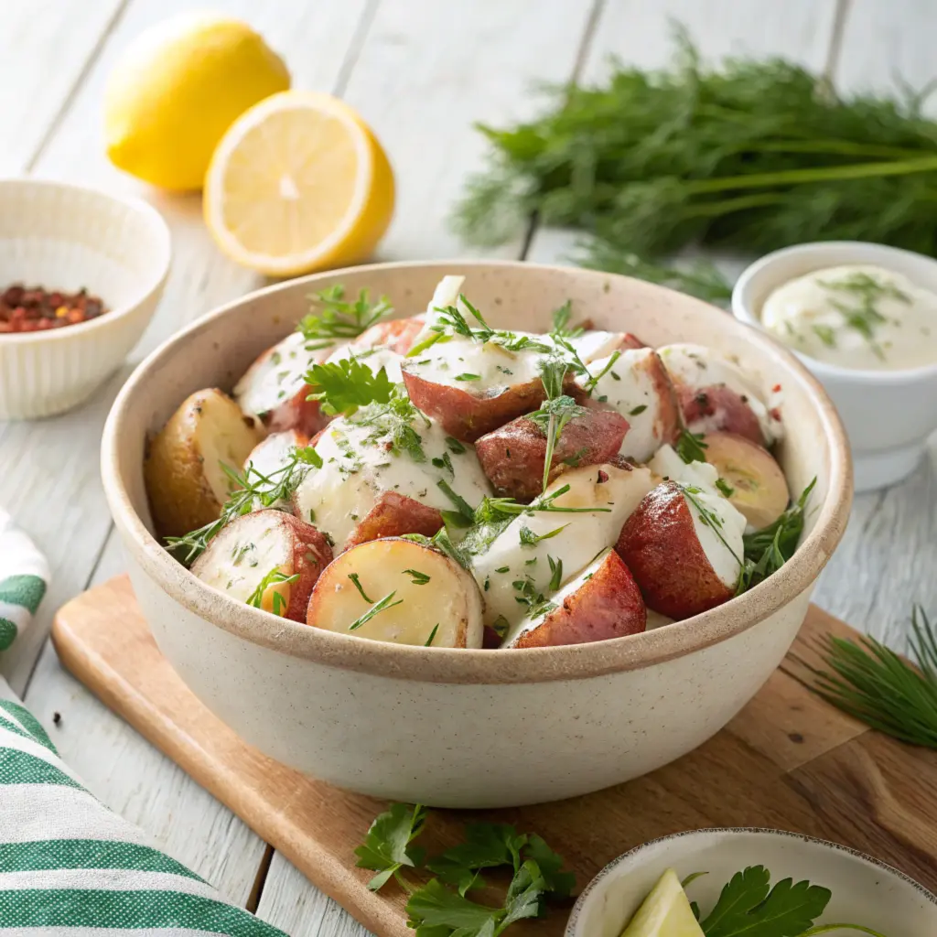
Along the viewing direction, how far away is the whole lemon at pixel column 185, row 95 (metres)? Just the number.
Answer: 0.760
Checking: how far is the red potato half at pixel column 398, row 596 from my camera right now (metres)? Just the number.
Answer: 0.442
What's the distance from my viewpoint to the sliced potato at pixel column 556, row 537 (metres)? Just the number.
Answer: 0.456
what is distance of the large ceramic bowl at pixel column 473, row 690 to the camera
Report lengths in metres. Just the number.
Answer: 0.430
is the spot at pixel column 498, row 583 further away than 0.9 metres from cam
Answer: Nope.
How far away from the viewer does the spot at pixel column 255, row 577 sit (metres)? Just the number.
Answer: 0.460
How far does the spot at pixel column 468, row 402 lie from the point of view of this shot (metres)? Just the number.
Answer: 0.472
